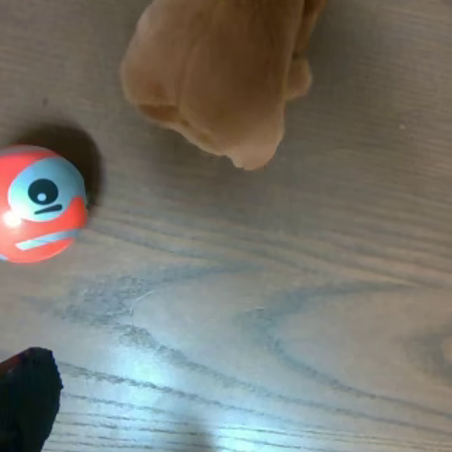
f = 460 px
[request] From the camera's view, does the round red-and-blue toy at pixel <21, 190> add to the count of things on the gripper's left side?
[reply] yes
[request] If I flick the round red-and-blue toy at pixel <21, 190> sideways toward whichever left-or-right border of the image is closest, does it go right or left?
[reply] left
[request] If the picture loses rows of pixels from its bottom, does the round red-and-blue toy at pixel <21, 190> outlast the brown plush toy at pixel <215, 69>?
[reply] no
